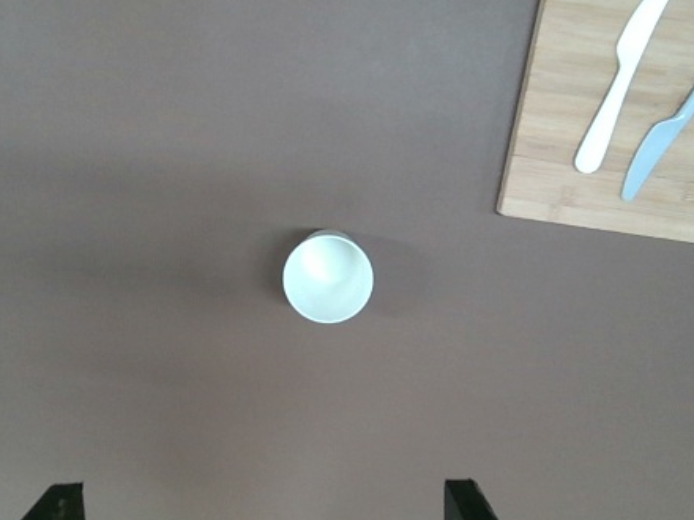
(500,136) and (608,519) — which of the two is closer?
(500,136)

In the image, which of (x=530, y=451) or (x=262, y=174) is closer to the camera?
(x=262, y=174)

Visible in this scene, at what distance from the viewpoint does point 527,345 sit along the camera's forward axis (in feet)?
2.03

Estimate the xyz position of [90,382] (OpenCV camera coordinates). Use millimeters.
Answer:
(-268, 128, 617)

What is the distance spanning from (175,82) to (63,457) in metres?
0.42

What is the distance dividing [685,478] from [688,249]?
0.25 m

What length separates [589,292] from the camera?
60.7 centimetres

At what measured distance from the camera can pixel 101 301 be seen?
1.959ft

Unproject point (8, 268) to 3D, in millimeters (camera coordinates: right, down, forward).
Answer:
(-338, 9, 586)

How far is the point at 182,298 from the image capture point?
0.60 meters

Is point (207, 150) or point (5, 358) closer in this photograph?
point (207, 150)

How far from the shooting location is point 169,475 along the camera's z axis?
0.65 m

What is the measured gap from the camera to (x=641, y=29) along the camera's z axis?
54.1 centimetres

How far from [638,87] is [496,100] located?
121mm

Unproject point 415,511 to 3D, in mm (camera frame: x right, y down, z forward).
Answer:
(74, 273, 662)

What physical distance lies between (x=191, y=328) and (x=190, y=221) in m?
0.11

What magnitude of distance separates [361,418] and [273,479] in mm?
120

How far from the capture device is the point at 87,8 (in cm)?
53.2

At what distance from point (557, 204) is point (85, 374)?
495 mm

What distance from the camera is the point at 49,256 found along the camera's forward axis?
58.4cm

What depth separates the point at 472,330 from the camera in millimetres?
614

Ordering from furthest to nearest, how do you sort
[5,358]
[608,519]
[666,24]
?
1. [608,519]
2. [5,358]
3. [666,24]

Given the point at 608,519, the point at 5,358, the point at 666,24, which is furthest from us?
the point at 608,519
